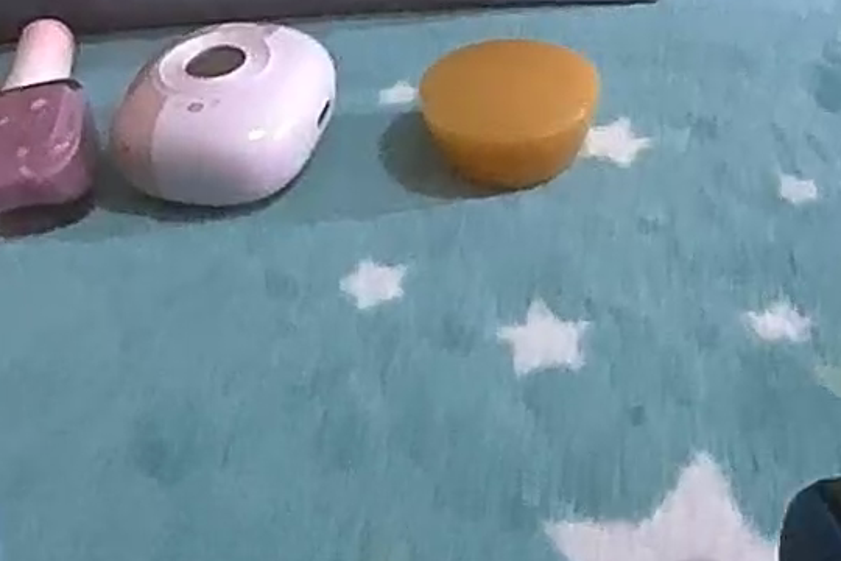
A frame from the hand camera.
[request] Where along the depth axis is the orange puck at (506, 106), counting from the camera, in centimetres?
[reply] Approximately 19.2 centimetres
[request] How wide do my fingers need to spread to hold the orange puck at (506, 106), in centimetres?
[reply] Approximately 3.5 centimetres
